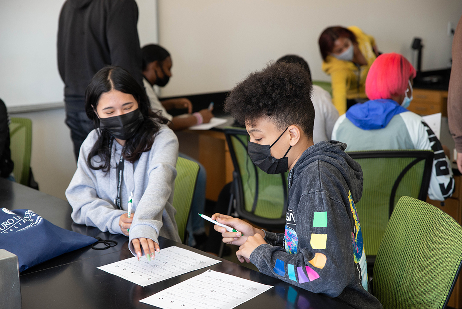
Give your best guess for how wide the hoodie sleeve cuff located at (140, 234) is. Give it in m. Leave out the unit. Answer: 0.075
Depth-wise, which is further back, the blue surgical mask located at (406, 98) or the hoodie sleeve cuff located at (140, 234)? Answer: blue surgical mask
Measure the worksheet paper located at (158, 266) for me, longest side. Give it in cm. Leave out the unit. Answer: 28.1
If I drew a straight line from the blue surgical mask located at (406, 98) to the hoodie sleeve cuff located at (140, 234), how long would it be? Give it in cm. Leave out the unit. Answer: 121.1
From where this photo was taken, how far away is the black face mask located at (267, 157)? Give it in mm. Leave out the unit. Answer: 1550
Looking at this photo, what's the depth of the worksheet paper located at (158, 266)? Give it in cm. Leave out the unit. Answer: 151.8
